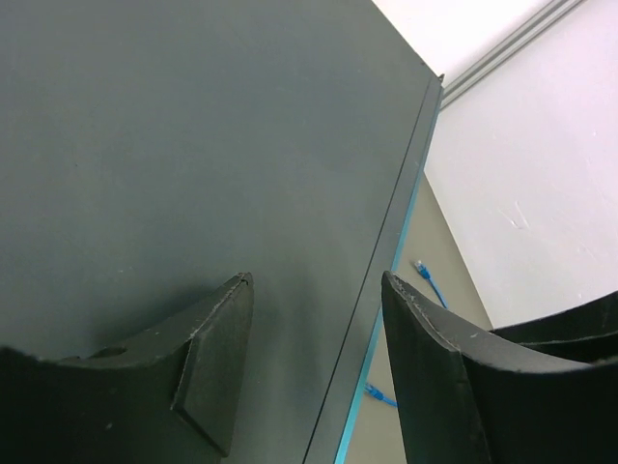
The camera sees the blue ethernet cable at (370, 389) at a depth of 550 millimeters.
